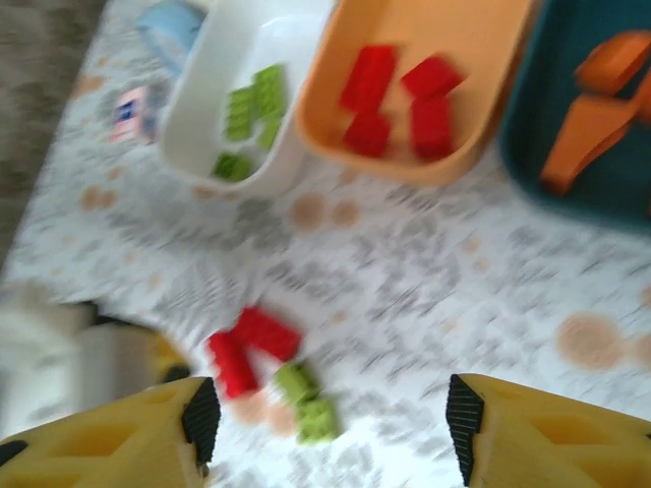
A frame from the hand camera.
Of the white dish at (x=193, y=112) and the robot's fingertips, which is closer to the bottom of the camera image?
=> The robot's fingertips are nearer the bottom of the camera image than the white dish at (x=193, y=112).
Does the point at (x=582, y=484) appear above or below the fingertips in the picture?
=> In the picture, the point at (x=582, y=484) is below the fingertips.
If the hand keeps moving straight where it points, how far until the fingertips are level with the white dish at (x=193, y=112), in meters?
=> 0.404 m or so.
